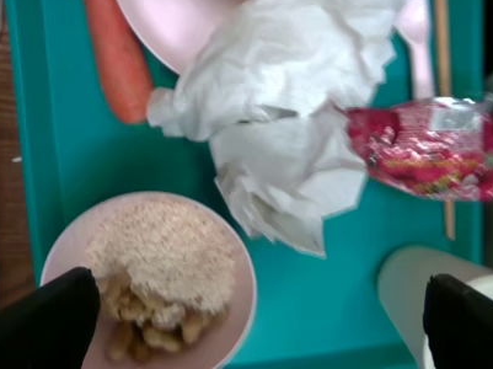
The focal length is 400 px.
[request] My camera shows the pale pink plate at pixel (178,0); should I move up or down in this frame to point straight at it? Use a full sentence.
[reply] To aim directly at the pale pink plate at pixel (178,0), the end effector must shift, in its own camera frame, up.
[request] Is the pink bowl at pixel (228,337) left or right of the robot hand? Use a full sentence.
[reply] The pink bowl at pixel (228,337) lies to the gripper's left.
[request] What is the projected distance from the fingertips to the pink bowl at pixel (228,337) along the approach direction? Use a full sentence.
[reply] The pink bowl at pixel (228,337) lies ahead of the gripper tips, along the gripper axis, by 10 cm.
[request] The white napkin at pixel (290,63) is the target. How far do I shift sideways and vertically to align? Use a full sentence.
[reply] The planar move that aligns the end effector with the white napkin at pixel (290,63) is 2 cm to the right and 2 cm up.
[request] Is the pale pink plate at pixel (178,0) left or right of the gripper, and by how much? Use a full sentence.
[reply] Centering the tool tip on the pale pink plate at pixel (178,0) calls for a sideways translation of 5 cm to the left.
